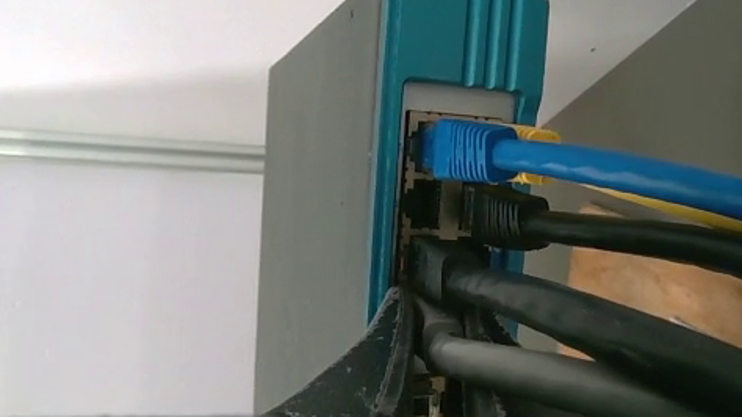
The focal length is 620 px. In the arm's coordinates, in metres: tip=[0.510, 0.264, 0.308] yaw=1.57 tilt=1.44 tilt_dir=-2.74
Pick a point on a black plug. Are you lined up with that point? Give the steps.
Black plug: at (500, 217)
Spot straight below the gripper: right of the image
Offset right in the image: about 0.025 m, ignoring height (the point only appears left of the landing spot because of the viewpoint)
Offset up in the image: about 0.015 m
Image right, in the arm's axes = (cos(yaw), sin(yaw)) = (cos(1.57), sin(1.57)) = (0.001, 1.000)
Image up, in the arm's axes = (-sin(yaw), cos(yaw)) = (-1.000, 0.001)
Move = offset right * image right + offset up * image up = 0.025 * (0.001, 1.000) + 0.015 * (-1.000, 0.001) = (-0.015, 0.025) m
Goal = tip + move = (0.510, 0.264) + (-0.015, 0.025) = (0.495, 0.289) m
Length of the move = sqrt((-0.015)^2 + 0.025^2) = 0.029 m
Lined up (within 0.02 m)? 0.029 >= 0.02, so no
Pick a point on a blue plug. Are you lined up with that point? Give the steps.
Blue plug: at (468, 149)
Spot straight below the gripper: right of the image
Offset right in the image: about 0.032 m, ignoring height (the point only appears left of the landing spot because of the viewpoint)
Offset up in the image: about 0.026 m
Image right, in the arm's axes = (cos(yaw), sin(yaw)) = (cos(1.57), sin(1.57)) = (0.001, 1.000)
Image up, in the arm's axes = (-sin(yaw), cos(yaw)) = (-1.000, 0.001)
Move = offset right * image right + offset up * image up = 0.032 * (0.001, 1.000) + 0.026 * (-1.000, 0.001) = (-0.026, 0.032) m
Goal = tip + move = (0.510, 0.264) + (-0.026, 0.032) = (0.484, 0.296) m
Length of the move = sqrt((-0.026)^2 + 0.032^2) = 0.041 m
Lined up (within 0.02 m)? 0.041 >= 0.02, so no
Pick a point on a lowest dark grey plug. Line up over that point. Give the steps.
Lowest dark grey plug: at (448, 314)
Spot straight below the gripper: right of the image
Offset right in the image: about 0.020 m, ignoring height (the point only appears left of the landing spot because of the viewpoint)
Offset up in the image: about -0.006 m
Image right, in the arm's axes = (cos(yaw), sin(yaw)) = (cos(1.57), sin(1.57)) = (0.001, 1.000)
Image up, in the arm's axes = (-sin(yaw), cos(yaw)) = (-1.000, 0.001)
Move = offset right * image right + offset up * image up = 0.020 * (0.001, 1.000) + (-0.006) * (-1.000, 0.001) = (0.006, 0.020) m
Goal = tip + move = (0.510, 0.264) + (0.006, 0.020) = (0.516, 0.284) m
Length of the move = sqrt(0.006^2 + 0.020^2) = 0.021 m
Lined up before moving (within 0.02 m)? 0.021 >= 0.02, so no
